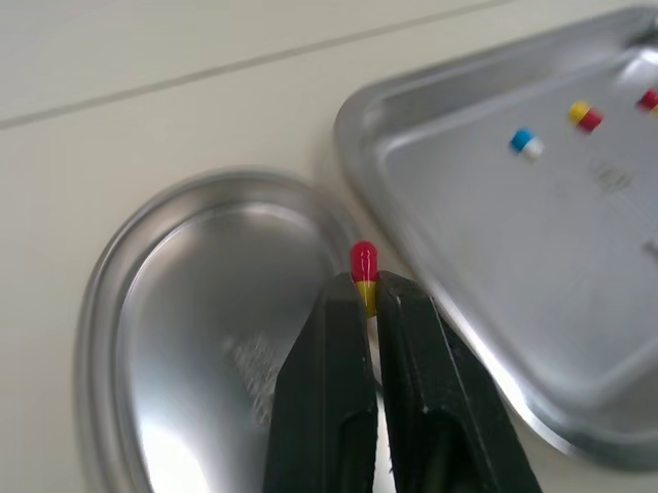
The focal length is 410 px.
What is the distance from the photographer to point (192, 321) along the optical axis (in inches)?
6.66

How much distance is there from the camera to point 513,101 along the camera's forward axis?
269mm

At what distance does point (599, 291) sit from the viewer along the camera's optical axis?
201mm

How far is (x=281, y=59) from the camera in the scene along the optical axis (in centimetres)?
26.7

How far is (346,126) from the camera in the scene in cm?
20.5

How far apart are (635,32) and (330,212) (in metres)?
0.30

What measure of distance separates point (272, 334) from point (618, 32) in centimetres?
34.5

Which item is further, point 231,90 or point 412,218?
point 231,90

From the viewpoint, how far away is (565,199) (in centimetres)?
23.0

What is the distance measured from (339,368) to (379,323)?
2.6cm

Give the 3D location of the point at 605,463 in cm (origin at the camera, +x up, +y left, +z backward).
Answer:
(-7.4, -9.2, -13.7)

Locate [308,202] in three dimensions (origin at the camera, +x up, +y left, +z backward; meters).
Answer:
(0.021, 0.011, -0.187)

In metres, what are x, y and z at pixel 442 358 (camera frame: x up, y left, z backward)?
(-0.018, -0.018, -0.065)

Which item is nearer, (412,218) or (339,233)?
(339,233)

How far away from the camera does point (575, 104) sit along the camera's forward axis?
267 millimetres

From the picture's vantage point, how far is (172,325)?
167 millimetres

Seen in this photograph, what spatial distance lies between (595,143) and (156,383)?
28.4cm

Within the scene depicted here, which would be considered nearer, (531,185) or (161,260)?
(161,260)

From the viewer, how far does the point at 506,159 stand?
0.24 metres

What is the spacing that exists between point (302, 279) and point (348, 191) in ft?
0.16

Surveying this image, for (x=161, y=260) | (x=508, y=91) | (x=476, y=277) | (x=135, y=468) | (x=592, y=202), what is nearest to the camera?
(x=135, y=468)

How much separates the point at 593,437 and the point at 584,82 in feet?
0.82

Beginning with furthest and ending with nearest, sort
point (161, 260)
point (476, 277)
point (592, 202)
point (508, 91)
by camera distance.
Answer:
point (508, 91)
point (592, 202)
point (476, 277)
point (161, 260)
